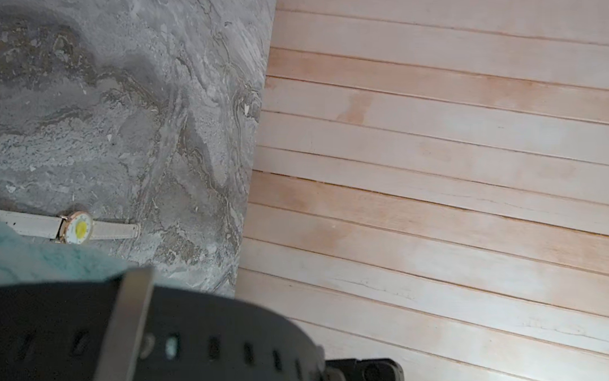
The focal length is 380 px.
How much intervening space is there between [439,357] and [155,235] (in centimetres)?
58.5

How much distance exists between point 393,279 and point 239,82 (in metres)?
0.451

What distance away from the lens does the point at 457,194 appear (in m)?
0.707

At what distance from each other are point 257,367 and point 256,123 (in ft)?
1.999

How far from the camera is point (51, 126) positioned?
0.281 metres

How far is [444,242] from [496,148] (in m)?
0.188

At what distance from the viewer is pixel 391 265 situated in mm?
744

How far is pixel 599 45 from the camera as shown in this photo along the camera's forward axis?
628mm

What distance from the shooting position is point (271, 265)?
79.1 centimetres

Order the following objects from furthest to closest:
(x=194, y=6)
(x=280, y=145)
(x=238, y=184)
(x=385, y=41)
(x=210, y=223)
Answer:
(x=280, y=145) → (x=385, y=41) → (x=238, y=184) → (x=210, y=223) → (x=194, y=6)

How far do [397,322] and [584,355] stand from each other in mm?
334

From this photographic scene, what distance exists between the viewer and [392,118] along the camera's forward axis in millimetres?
715

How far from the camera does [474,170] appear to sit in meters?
0.695

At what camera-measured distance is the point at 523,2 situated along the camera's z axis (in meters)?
0.644

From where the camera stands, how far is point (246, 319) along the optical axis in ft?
0.267

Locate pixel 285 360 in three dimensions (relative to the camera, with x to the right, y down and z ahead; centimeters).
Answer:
(-0.4, 3.4, 8.2)

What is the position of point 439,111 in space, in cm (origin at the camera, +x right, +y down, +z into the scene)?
(25.2, -13.8, 69.6)

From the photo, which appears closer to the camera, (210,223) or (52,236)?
(52,236)

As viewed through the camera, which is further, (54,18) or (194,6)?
(194,6)

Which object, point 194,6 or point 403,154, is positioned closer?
point 194,6

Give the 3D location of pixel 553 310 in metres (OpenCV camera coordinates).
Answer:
(0.457, 0.205, 0.692)

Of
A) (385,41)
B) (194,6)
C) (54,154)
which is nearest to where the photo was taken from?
(54,154)

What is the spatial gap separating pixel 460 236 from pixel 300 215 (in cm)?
31.0
